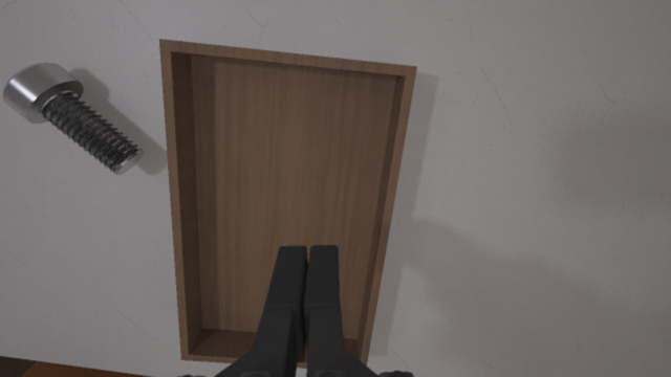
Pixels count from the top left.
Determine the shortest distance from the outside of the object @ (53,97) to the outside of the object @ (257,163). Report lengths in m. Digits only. 0.020
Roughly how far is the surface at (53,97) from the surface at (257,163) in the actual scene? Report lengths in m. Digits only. 0.103
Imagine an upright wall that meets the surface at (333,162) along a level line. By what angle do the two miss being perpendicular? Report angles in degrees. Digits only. 0
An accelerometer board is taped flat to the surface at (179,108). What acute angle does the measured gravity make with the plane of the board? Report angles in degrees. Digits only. 0
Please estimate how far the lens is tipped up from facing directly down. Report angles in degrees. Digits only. 19
